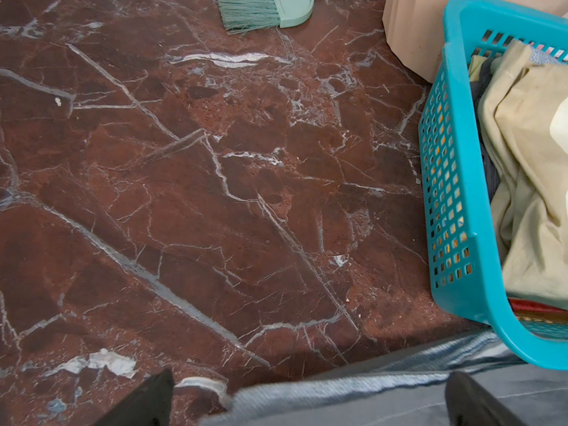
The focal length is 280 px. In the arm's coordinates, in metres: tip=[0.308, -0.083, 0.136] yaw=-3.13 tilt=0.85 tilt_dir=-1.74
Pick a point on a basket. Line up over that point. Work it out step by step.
Basket: pixel (484, 22)
Going straight down, the gripper lands at: (274, 362)
Gap right in the picture ≈ 0.156 m
Gap up in the picture ≈ 0.245 m
Picture right, in the arm's axes = (cos(yaw), sin(yaw)) = (cos(-3.13), sin(-3.13)) = (-1.000, -0.012)
Picture up, in the arm's axes = (-sin(yaw), cos(yaw)) = (0.012, -1.000)
Move = gap right · picture right + gap up · picture up = 0.156 · (-1.000, -0.012) + 0.245 · (0.012, -1.000) = (-0.153, -0.247) m
New position = tip + move = (0.308, -0.083) + (-0.153, -0.247) = (0.155, -0.330) m
Length of the move = √((-0.153)² + (-0.247)²) = 0.291 m
Lined up before the move (within 0.02 m)? 0.291 ≥ 0.02, so no
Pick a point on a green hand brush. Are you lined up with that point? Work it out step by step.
Green hand brush: pixel (257, 5)
Going straight down, the gripper lands at: (274, 362)
Gap right in the picture ≈ -0.033 m
Gap up in the picture ≈ 0.346 m
Picture right, in the arm's axes = (cos(yaw), sin(yaw)) = (cos(-3.13), sin(-3.13)) = (-1.000, -0.012)
Picture up, in the arm's axes = (-sin(yaw), cos(yaw)) = (0.012, -1.000)
Move = gap right · picture right + gap up · picture up = -0.033 · (-1.000, -0.012) + 0.346 · (0.012, -1.000) = (0.037, -0.346) m
New position = tip + move = (0.308, -0.083) + (0.037, -0.346) = (0.345, -0.429) m
Length of the move = √(0.037² + (-0.346)²) = 0.348 m
Lined up (within 0.02 m)? 0.348 ≥ 0.02, so no
